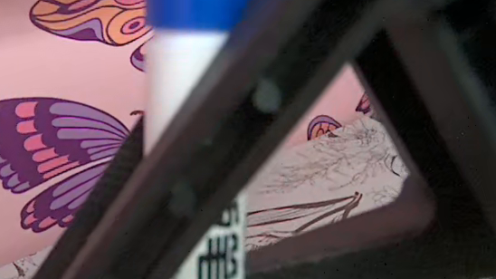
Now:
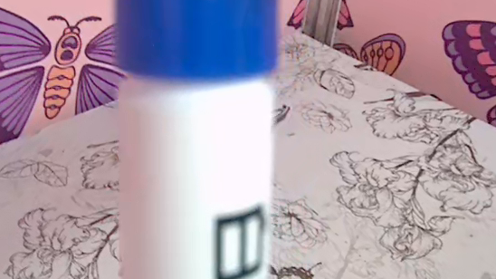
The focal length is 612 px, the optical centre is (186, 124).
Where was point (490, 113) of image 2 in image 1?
out of view
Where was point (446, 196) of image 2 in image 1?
out of view
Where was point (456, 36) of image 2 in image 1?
out of view
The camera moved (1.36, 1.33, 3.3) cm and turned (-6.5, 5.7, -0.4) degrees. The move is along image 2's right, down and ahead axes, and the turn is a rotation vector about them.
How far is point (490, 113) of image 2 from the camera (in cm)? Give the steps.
In image 1: out of view, so can't triangulate
Depth by eye: about 72.5 cm
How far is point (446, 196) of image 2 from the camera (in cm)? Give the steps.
In image 1: out of view, so can't triangulate
Depth by eye: about 56.9 cm
